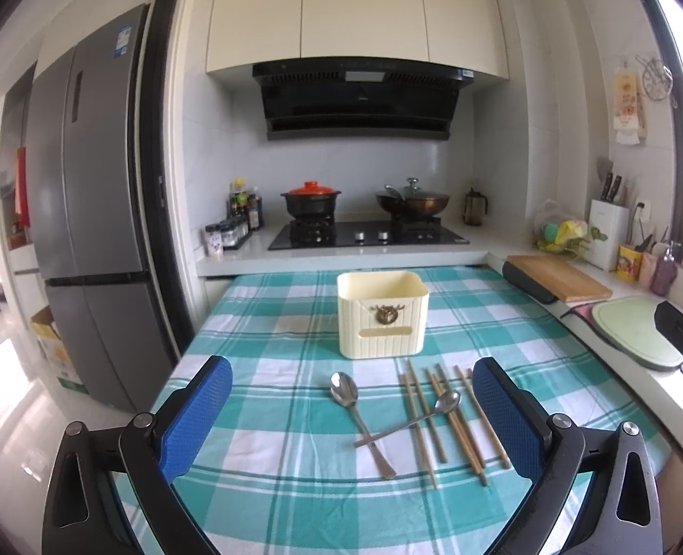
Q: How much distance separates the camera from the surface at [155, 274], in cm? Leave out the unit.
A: 83.4
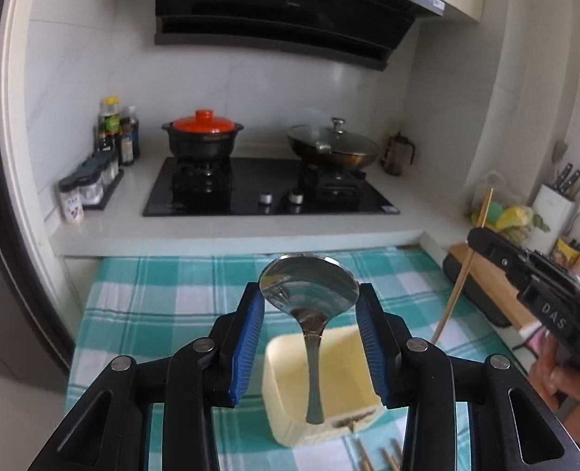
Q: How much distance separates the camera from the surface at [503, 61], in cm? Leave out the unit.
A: 60.6
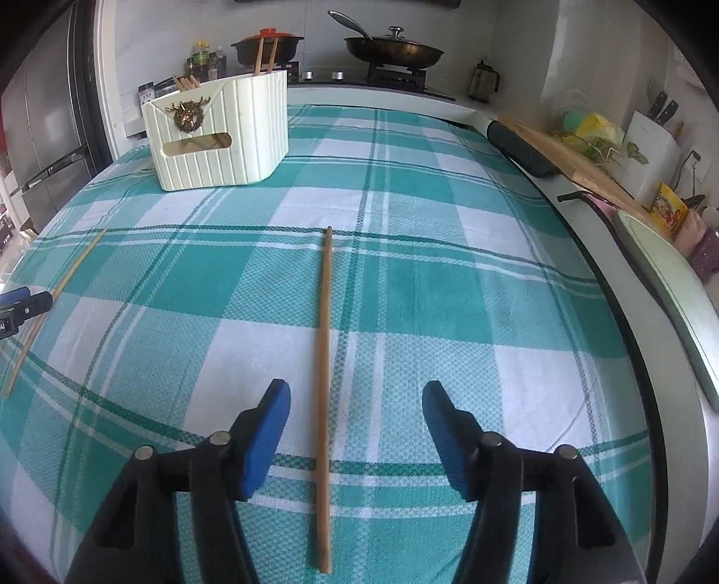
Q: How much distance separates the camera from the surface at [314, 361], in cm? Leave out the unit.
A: 15.1
